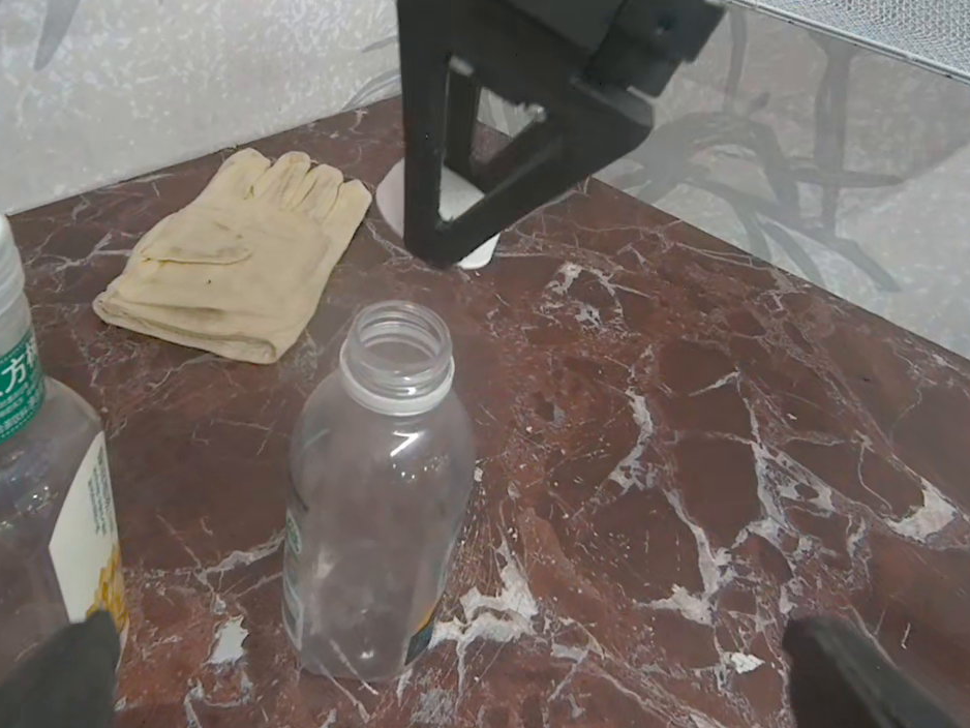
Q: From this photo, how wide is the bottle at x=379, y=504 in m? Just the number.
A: 0.067
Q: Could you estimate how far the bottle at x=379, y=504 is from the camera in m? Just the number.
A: 0.249
